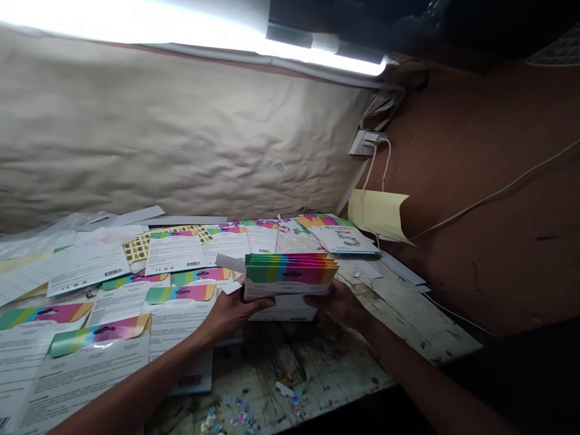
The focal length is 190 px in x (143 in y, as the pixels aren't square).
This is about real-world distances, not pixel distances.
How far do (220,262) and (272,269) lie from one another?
6.31 inches

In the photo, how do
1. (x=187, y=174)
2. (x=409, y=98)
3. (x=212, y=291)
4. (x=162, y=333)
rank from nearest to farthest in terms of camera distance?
(x=162, y=333) → (x=212, y=291) → (x=187, y=174) → (x=409, y=98)

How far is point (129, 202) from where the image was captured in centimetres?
47.8

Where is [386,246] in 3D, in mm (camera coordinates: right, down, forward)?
(312, 128, 688)

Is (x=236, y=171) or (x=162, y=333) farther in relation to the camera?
(x=236, y=171)

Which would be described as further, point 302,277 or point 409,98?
point 409,98

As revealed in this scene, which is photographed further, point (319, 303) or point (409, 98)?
point (409, 98)

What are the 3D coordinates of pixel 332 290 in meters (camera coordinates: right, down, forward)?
(0.072, 0.169, 0.349)

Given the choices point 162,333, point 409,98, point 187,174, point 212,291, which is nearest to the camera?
point 162,333

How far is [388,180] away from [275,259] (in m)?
0.54

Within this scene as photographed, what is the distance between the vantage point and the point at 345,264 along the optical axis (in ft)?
1.94

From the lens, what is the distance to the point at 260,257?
0.947ft

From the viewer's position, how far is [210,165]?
0.49m

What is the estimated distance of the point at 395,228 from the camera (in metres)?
0.52

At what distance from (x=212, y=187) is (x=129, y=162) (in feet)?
0.72

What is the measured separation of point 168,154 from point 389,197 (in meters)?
0.56

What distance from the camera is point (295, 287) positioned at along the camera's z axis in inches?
12.22

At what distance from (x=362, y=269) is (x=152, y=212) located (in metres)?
0.66

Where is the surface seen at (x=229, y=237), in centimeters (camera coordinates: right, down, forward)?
(-19.2, 8.2, 57.1)

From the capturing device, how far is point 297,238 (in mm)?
666

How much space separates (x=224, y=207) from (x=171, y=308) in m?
0.40

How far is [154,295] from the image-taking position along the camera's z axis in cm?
34.0

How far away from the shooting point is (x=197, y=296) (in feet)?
1.18
